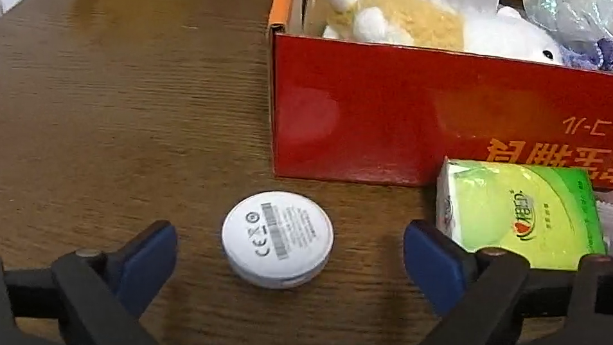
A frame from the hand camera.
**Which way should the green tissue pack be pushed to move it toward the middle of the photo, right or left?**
left

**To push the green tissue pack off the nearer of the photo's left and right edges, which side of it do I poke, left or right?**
left

